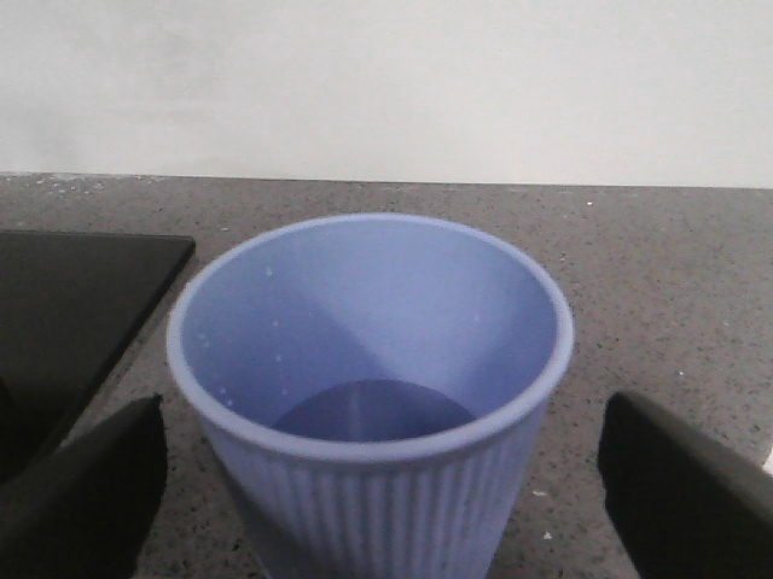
**Exercise: find the lateral displacement from the fingertips to the cup. I need it in meters. Return JSON. Use signs: + is right.**
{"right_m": -0.006}

**At what distance from the camera does the cup appear? I need it in meters. Return JSON.**
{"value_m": 0.168}

